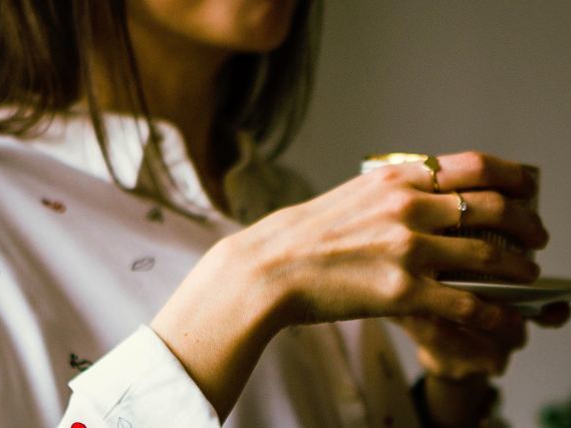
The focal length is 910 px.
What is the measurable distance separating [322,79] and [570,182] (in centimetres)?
54

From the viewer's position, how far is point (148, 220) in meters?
0.67

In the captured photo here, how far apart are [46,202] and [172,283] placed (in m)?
0.10

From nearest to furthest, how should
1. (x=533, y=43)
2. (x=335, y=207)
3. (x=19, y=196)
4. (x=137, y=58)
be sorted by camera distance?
(x=335, y=207), (x=19, y=196), (x=137, y=58), (x=533, y=43)

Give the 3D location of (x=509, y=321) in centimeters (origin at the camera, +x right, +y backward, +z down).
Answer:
(12, -52, 6)

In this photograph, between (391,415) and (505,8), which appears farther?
(505,8)

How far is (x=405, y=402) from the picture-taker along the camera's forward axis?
31.2 inches

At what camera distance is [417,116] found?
1.83 metres

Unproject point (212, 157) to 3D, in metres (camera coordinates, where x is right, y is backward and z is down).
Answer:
(-0.07, -0.90, -0.06)

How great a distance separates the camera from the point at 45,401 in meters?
0.55

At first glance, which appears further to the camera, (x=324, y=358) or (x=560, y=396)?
(x=560, y=396)

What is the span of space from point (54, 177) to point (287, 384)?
222mm

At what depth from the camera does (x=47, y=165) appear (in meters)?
0.64

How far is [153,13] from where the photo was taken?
0.69 m

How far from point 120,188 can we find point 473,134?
1.22 meters

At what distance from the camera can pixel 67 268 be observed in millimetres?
609

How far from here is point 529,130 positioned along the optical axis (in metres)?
1.74

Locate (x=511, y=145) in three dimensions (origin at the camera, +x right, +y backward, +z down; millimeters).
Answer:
(422, -1747, -128)

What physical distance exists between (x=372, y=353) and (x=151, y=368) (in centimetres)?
35

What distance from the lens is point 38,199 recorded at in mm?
620

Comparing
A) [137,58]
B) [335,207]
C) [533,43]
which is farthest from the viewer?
[533,43]

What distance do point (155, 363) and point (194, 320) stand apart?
1.2 inches

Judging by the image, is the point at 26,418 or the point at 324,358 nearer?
the point at 26,418
